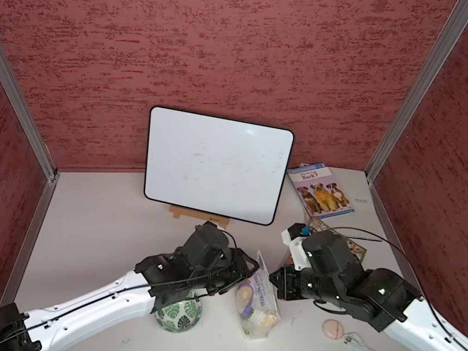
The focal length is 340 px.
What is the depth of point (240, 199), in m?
0.983
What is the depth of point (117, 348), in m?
0.840
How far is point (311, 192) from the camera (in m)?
1.146
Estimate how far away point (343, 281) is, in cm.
53.0
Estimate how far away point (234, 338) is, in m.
0.861
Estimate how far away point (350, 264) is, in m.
0.540
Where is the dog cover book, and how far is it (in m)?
(322, 197), 1.131 m
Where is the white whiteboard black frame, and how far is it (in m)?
(231, 171), 0.975 m
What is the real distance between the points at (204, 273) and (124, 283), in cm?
16.0
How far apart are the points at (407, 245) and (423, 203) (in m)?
0.153
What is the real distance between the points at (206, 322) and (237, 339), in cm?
8.8
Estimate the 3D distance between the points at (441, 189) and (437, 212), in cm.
6.4
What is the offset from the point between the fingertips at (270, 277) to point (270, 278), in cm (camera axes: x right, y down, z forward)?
-0.2, -0.1, -0.7
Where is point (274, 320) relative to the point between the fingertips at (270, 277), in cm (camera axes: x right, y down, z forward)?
1.8, 10.8, 3.7
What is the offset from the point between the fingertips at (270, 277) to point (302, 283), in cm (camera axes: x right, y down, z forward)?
3.4, -1.5, -11.9
